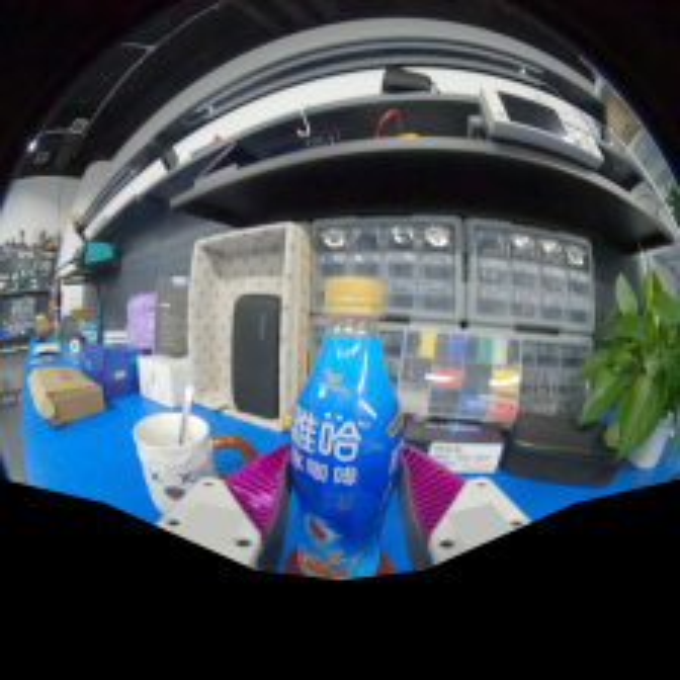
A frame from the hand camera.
Which is the more distant of the point at (223, 368) and the bottle seen at (347, 450)?
[1] the bottle seen at (347, 450) [2] the point at (223, 368)
-> 2
Say the depth of the point at (429, 441).
[1] 220mm [2] 312mm
-> 2
depth from camera for the point at (484, 441)
[1] 298mm [2] 442mm
-> 1
Which sits in front relative to the camera, the point at (511, 405) or the point at (432, 326)?
[1] the point at (432, 326) [2] the point at (511, 405)
-> 2
What distance is the point at (286, 347) from the camera at?
[1] 415mm [2] 225mm
-> 1
If I drew a straight line from the point at (484, 441) to the bottle seen at (347, 450), how long would it be?
[1] 143mm [2] 291mm
-> 2
